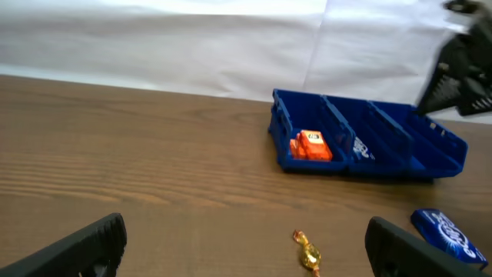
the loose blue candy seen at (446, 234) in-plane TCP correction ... Right by 23.8 cm, then down by 16.1 cm
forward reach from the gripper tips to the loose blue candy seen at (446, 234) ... 16.0 cm
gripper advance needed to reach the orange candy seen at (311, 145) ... 28.4 cm
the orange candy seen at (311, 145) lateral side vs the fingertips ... Right
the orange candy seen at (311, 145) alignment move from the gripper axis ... Right by 9.4 cm, then down by 11.0 cm
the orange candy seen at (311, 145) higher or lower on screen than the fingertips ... Higher
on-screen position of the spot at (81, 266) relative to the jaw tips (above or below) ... Below
